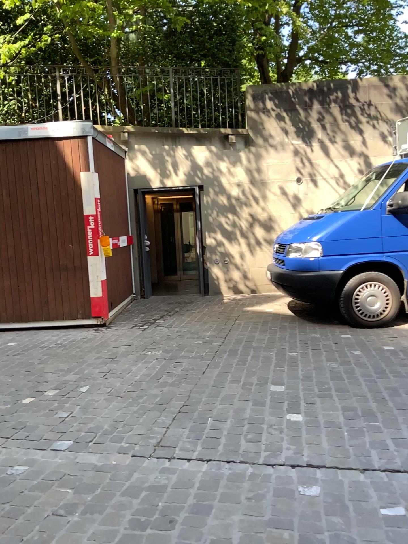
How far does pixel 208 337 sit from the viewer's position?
4723 millimetres

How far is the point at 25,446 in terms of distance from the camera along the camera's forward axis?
256cm

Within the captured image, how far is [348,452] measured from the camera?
91.3 inches

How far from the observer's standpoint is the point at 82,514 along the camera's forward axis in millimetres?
1857

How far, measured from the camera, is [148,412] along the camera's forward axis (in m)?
2.94

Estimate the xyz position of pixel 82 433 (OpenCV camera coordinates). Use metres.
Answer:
(-0.73, 0.97, 2.68)

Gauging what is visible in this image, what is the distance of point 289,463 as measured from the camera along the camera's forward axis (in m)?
2.23

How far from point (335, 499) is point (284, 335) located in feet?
9.10

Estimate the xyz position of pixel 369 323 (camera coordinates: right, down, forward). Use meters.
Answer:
(1.80, 0.57, 4.92)

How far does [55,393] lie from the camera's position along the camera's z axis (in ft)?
11.0

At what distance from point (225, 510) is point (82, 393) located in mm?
1773

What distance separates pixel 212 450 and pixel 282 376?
1.23 metres

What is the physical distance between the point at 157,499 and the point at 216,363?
6.46 ft

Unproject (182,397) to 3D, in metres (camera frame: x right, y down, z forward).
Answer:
(-0.15, 0.89, 3.16)

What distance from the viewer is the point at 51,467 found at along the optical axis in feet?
7.52

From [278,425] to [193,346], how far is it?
1868 mm

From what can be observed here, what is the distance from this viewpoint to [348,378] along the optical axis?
3361 mm
